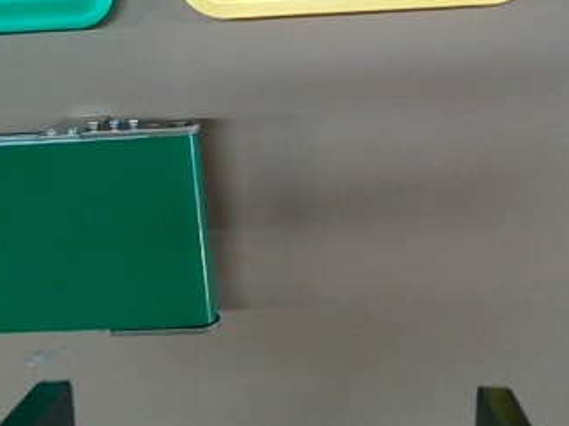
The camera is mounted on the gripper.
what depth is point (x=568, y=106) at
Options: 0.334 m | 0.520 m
0.520 m
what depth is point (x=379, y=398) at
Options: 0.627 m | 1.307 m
0.627 m
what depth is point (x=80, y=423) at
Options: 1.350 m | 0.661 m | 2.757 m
0.661 m
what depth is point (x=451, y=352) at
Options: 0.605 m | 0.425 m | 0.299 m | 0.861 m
0.605 m
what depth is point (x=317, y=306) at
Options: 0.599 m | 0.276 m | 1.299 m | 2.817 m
0.599 m
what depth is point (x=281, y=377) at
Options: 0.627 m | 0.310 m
0.627 m
